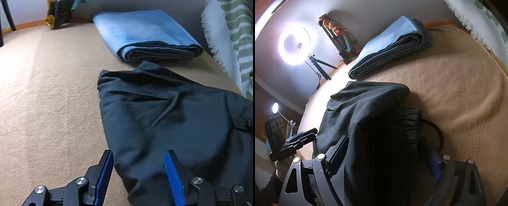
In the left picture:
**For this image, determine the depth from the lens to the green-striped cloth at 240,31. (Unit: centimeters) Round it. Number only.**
38

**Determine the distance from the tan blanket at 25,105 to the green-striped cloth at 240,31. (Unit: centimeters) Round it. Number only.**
68

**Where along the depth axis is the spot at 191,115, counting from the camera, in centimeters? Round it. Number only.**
17

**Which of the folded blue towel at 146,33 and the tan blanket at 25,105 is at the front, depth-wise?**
tan blanket

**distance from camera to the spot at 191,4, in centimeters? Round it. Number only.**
47

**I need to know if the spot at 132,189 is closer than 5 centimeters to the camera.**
no

